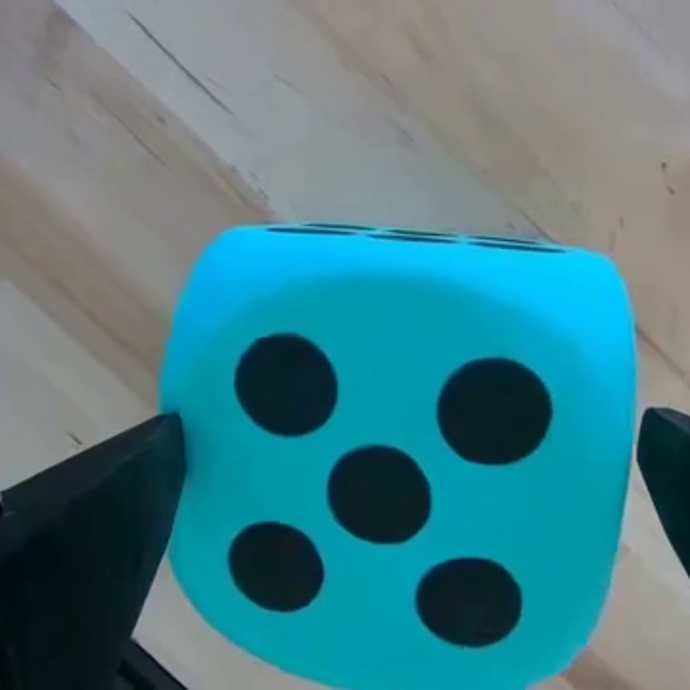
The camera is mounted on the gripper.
Across and up/down, how far is the teal die from where the TCP is pointing? -> Left 0.6 cm; up 1.3 cm.
